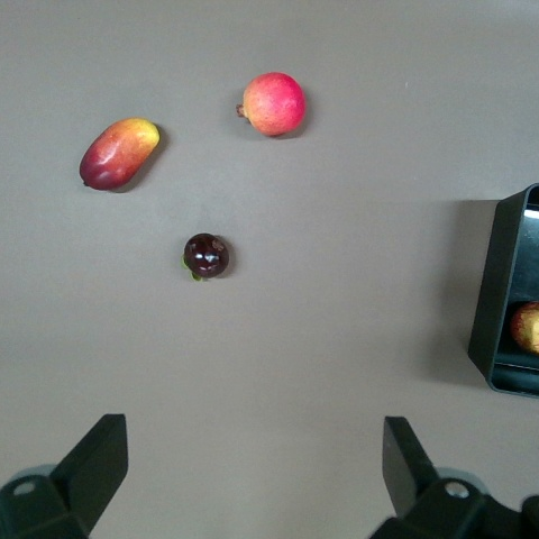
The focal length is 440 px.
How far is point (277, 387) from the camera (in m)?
0.630
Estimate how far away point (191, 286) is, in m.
0.627
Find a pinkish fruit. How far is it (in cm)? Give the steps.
Location: (274, 103)
Edge pixels: (248, 84), (300, 123)
Apparent span = sqrt((300 - 248)^2 + (123 - 84)^2) = 65 px
True span: about 7.9 cm
Distance = focal length * true span / apparent span = 440 * 7.9 / 65 = 53.5 cm
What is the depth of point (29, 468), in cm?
67.6
